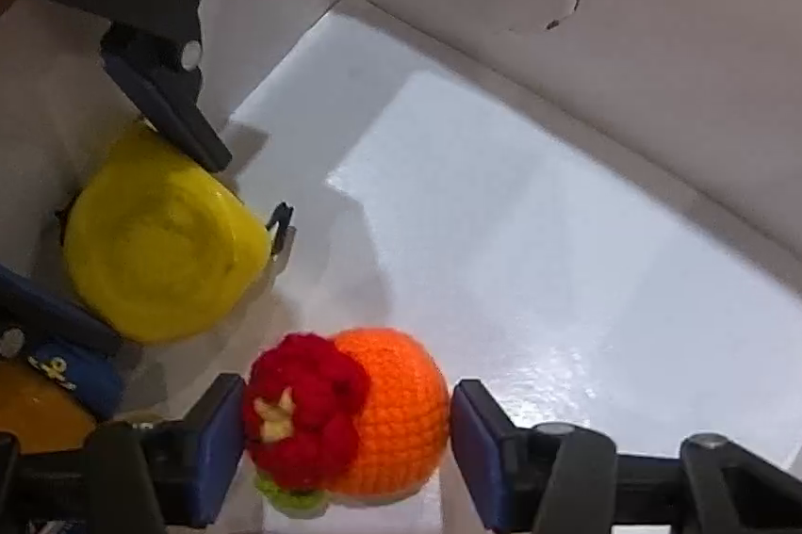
1. Sweeping the gripper from the image's right edge toward its left edge, which object does it meet first, the yellow toy at (162, 249) or the orange knitted toy at (402, 418)?
The orange knitted toy
2. If the gripper ignored the item closer to the image's bottom edge, which of the orange knitted toy at (402, 418) or the yellow toy at (162, 249) would it pick?
The yellow toy
3. With left and right reversed by mistake, which of the yellow toy at (162, 249) or the orange knitted toy at (402, 418) would be picked as 'the one on the left'?
The orange knitted toy
